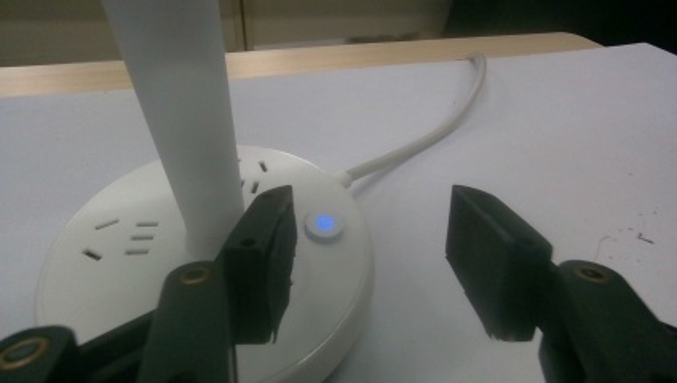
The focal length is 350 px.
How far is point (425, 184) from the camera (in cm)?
20.6
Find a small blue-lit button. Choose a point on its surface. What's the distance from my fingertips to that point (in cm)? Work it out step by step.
Where the fingertips would meet: at (368, 214), depth ≈ 11.4 cm
Small blue-lit button: at (323, 224), depth ≈ 13.7 cm
Ahead = object depth - fingertip depth = 13.7 - 11.4 = 2.3 cm
Right of the fingertips ≈ -1.6 cm
Down from the fingertips ≈ 0.5 cm
Total distance = sqrt(ahead^2 + right^2 + down^2) = sqrt(2.3^2 + (-1.6)^2 + 0.5^2) = 2.8 cm
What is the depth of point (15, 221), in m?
0.162
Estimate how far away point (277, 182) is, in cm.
15.3
